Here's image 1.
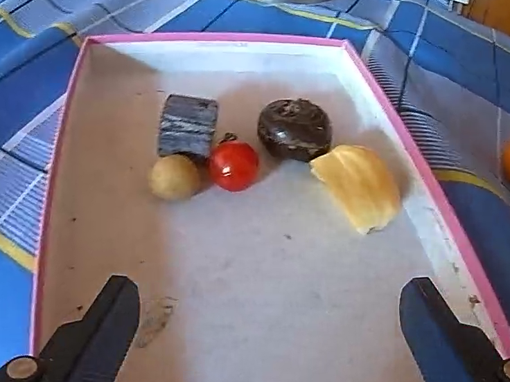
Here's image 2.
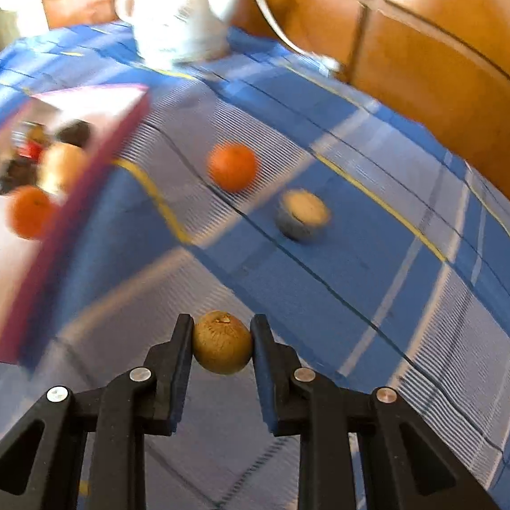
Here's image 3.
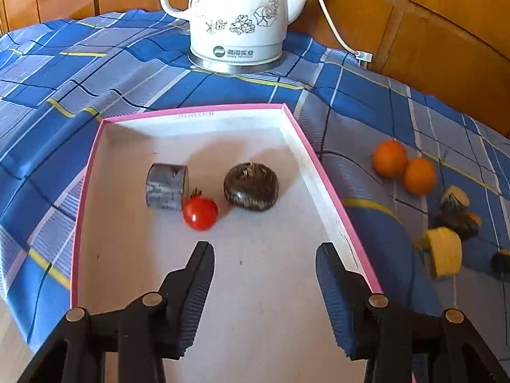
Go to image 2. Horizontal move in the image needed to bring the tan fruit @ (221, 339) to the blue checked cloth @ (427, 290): right.
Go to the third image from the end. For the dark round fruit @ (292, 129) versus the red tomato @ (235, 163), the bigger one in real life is the dark round fruit.
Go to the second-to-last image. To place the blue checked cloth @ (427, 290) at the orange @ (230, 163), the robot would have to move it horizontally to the left in the image.
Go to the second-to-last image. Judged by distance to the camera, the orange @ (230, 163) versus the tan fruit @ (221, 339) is farther.
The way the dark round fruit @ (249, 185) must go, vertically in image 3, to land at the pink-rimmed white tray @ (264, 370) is down.
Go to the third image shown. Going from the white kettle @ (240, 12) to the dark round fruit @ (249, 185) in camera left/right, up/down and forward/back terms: 0.020 metres to the right, 0.221 metres down and 0.099 metres back.
